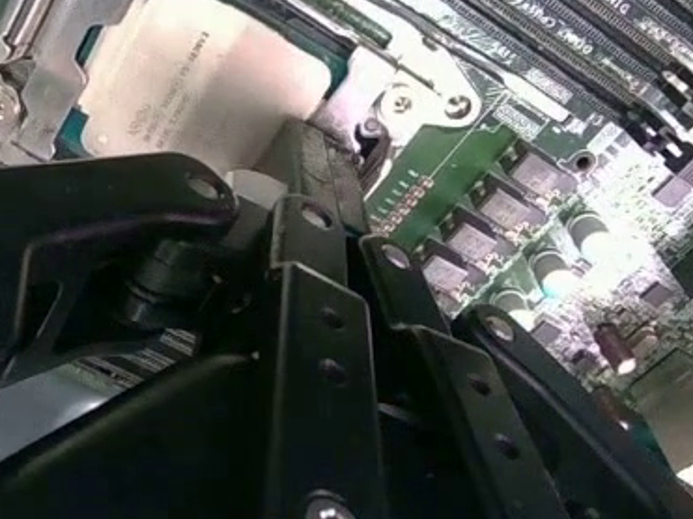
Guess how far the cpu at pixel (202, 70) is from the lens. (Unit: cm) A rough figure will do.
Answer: 14
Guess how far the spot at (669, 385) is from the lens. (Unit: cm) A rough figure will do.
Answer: 20
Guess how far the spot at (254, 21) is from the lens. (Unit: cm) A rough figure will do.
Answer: 14
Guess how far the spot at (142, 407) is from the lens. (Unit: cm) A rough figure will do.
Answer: 8
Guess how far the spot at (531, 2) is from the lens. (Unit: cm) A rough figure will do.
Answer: 15
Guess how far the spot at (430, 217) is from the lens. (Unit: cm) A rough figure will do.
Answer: 18
